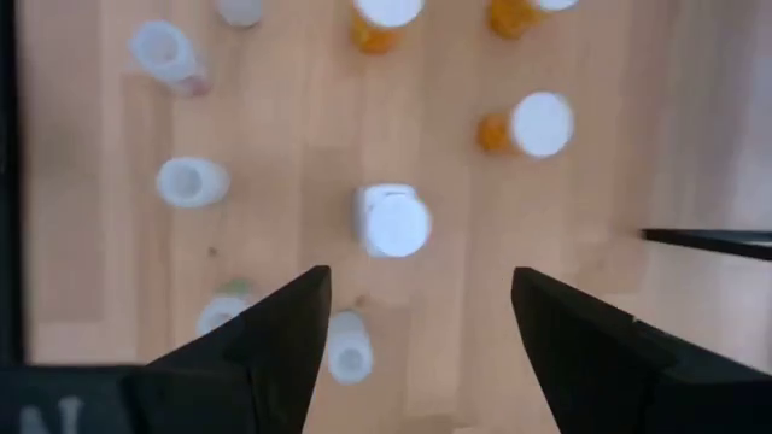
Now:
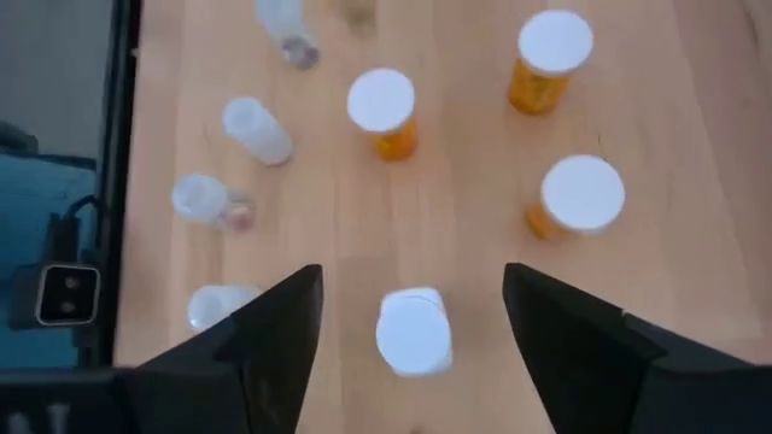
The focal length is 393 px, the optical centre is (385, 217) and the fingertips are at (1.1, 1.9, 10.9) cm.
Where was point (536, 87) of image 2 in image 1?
[519, 13]
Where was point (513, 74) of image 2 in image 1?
out of view
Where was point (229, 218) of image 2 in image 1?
[192, 81]
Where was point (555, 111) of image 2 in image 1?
[521, 37]
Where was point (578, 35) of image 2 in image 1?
out of view
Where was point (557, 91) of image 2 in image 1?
[534, 22]
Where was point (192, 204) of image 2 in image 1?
[157, 58]
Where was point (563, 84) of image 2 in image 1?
[542, 20]
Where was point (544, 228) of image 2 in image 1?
[496, 145]
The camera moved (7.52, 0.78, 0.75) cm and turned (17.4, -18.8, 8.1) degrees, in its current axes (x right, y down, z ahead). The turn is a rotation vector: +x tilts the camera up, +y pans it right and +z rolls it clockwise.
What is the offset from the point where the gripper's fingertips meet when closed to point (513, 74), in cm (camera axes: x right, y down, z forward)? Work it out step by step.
Same point in image 1: out of view, so can't triangulate
Depth ≈ 28.9 cm
Right of the camera = (x − centre x) × depth ÷ focal length = (513 − 385) × 28.9 ÷ 393 = 9.4 cm
Down from the camera = (y − centre y) × depth ÷ focal length = (74 − 217) × 28.9 ÷ 393 = -10.5 cm
Offset = (right, down, depth) − fingertips = (9.4, -10.5, 28.9) − (1.1, 1.9, 10.9) = (8.3, -12.4, 18.0) cm
Would the fingertips close on that exact spot? no
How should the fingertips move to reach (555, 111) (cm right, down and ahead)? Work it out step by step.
Same point in image 1: (521, 37)
Lens distortion: small
With the camera's turn undone = (521, 37) rotated by (-17.4, 18.8, -8.1) degrees = (644, 123)
Shift in x = 644 − 555 = 89 px
Pixels from centre = 644 − 385 = 259 px
Depth = (focal length × move right − pixels from centre × move ahead) ÷ shift = (393 × 7.52 − 259 × 0.75) ÷ 89 = (2955.36 − 194.25) ÷ 89 = 2761.11 ÷ 89 = 31.0 cm
Right of the camera ≈ 13.6 cm
Down from the camera ≈ -8.5 cm
Offset = (right, down, depth) − fingertips = (13.6, -8.5, 31.0) − (1.1, 1.9, 10.9) = (12.5, -10.4, 20.1) cm
Would the fingertips close on that exact spot? no
